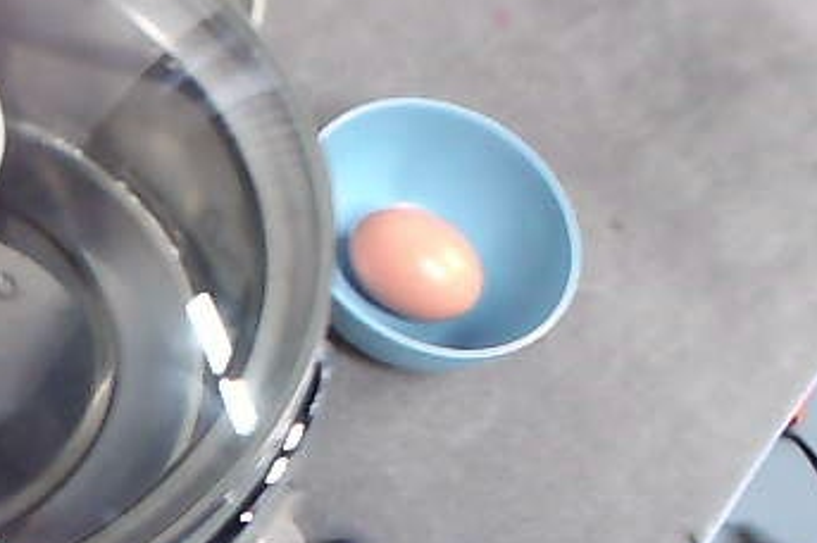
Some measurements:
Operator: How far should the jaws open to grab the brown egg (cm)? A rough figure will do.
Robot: 6
